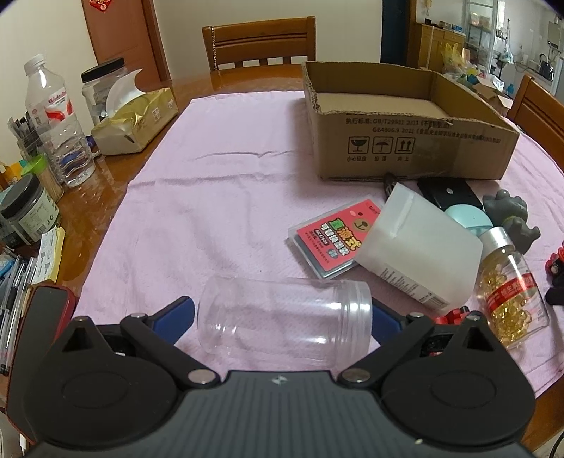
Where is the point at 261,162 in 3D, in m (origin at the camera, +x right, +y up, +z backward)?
(-0.020, 0.084, -0.288)

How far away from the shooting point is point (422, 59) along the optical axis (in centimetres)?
259.4

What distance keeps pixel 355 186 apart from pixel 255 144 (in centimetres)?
14.0

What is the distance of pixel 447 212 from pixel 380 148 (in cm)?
8.7

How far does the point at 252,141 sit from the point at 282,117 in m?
0.077

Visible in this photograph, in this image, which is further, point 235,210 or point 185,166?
point 185,166

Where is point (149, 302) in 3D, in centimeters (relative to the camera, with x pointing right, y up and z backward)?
(-10.2, -5.1, -18.5)

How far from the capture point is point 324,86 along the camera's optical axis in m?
0.395

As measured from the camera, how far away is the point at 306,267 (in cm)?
19.8

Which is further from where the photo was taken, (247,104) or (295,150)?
(247,104)

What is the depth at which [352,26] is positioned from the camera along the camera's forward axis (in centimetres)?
147.7

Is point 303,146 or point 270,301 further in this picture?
point 303,146

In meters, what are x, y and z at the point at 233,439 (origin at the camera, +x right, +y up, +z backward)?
(-0.009, -0.039, -0.039)

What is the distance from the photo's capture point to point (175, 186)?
10.80 inches

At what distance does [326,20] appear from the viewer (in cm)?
146.4

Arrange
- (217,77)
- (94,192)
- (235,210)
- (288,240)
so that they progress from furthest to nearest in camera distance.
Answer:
(217,77) > (94,192) > (235,210) > (288,240)

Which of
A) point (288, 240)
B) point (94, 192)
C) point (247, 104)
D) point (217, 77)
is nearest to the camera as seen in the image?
point (288, 240)

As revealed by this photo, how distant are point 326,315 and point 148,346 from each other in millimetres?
81

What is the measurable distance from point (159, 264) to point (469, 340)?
22.0 centimetres

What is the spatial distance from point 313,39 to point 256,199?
0.793m

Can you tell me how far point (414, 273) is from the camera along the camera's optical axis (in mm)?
146

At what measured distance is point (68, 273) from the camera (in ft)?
0.686

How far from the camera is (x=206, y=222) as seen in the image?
0.772 ft
